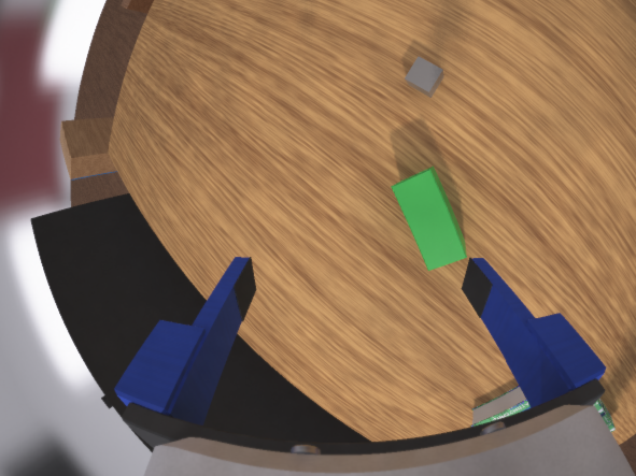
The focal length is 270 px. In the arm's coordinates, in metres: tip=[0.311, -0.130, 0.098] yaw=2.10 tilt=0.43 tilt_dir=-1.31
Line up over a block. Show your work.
Block: pixel (430, 218)
Going straight down, the gripper lands at: (411, 211)
Error right in the picture ≈ 0.021 m
Error up in the picture ≈ 0.006 m, after correcting for the viewing angle (in raw pixels, the point is below the landing spot)
Picture right, in the arm's axes = (cos(yaw), sin(yaw)) = (cos(2.10), sin(2.10)) = (-0.505, 0.863)
Picture up, in the arm's axes = (-sin(yaw), cos(yaw)) = (-0.863, -0.505)
Move = error right · picture right + error up · picture up = 0.021 · (-0.505, 0.863) + 0.006 · (-0.863, -0.505) = (-0.016, 0.015) m
New position = tip + move = (0.311, -0.130) + (-0.016, 0.015) = (0.295, -0.115) m
Length of the move = √((-0.016)² + 0.015²) = 0.022 m
Lined up before moving (within 0.02 m)? 0.022 ≥ 0.02, so no
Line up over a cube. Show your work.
Cube: pixel (424, 76)
Going straight down, the gripper lands at: (411, 211)
Error right in the picture ≈ 0.010 m
Error up in the picture ≈ 0.116 m
Picture right, in the arm's axes = (cos(yaw), sin(yaw)) = (cos(2.10), sin(2.10)) = (-0.505, 0.863)
Picture up, in the arm's axes = (-sin(yaw), cos(yaw)) = (-0.863, -0.505)
Move = error right · picture right + error up · picture up = 0.010 · (-0.505, 0.863) + 0.116 · (-0.863, -0.505) = (-0.105, -0.050) m
New position = tip + move = (0.311, -0.130) + (-0.105, -0.050) = (0.206, -0.180) m
Length of the move = √((-0.105)² + (-0.050)²) = 0.116 m
Lined up before moving (within 0.02 m)? 0.116 ≥ 0.02, so no
